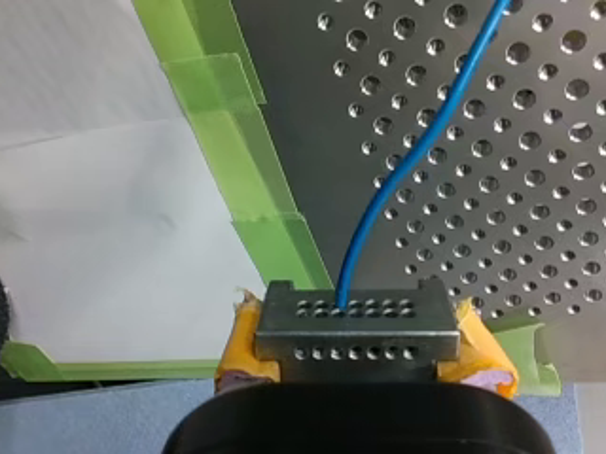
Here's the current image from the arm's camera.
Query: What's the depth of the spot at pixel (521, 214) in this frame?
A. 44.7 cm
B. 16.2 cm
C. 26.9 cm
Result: C
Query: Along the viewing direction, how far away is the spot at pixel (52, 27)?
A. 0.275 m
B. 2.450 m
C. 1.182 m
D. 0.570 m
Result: A
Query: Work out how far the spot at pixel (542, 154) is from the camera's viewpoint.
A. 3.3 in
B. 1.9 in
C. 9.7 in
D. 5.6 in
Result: C
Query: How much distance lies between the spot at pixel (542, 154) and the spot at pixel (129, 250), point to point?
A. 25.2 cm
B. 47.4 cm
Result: A
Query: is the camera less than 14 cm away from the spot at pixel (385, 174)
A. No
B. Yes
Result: A
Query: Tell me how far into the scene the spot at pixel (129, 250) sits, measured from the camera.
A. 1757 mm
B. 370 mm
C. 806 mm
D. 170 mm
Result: B
